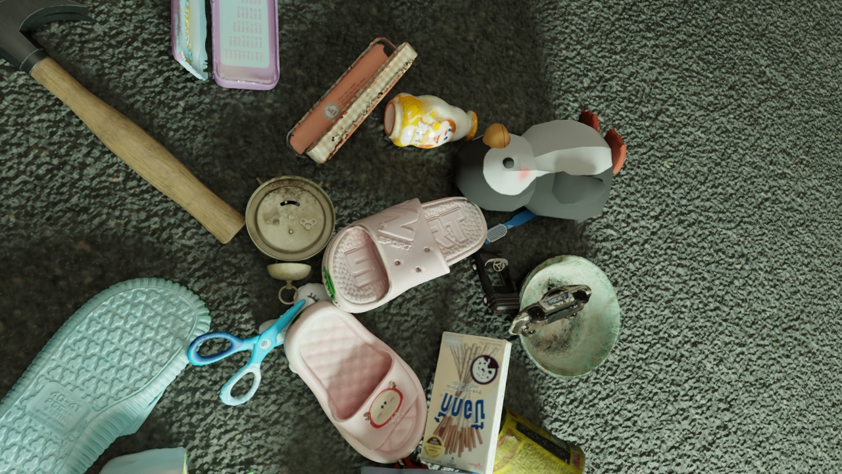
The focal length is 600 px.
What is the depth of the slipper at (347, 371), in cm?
65.4
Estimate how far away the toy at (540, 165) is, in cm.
74.0
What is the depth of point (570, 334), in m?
0.76
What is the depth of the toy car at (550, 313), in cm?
72.3
